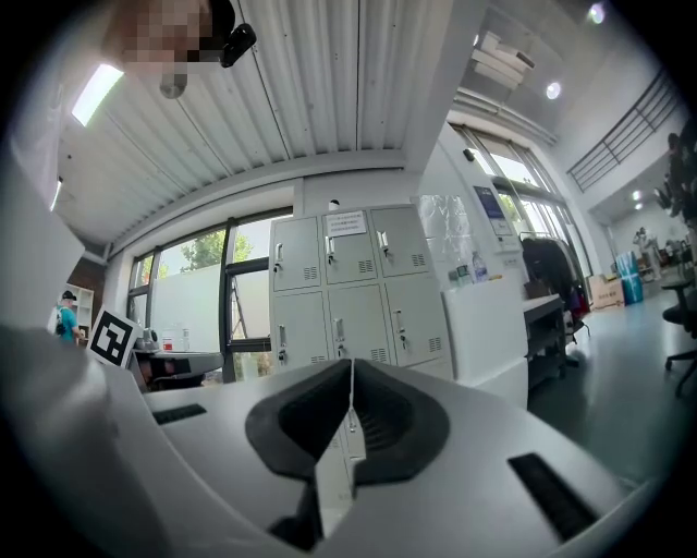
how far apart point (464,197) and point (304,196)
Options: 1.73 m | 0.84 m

1.73 m

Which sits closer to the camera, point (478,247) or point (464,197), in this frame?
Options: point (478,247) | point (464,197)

point (478,247)

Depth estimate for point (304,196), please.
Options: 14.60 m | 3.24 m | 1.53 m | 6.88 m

1.53 m

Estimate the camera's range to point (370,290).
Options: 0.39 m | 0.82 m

0.82 m

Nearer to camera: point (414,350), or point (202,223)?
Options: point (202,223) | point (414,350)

point (414,350)

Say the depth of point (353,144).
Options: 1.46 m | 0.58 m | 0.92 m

1.46 m

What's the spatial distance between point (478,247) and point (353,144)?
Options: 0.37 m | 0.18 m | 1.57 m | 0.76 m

1.57 m

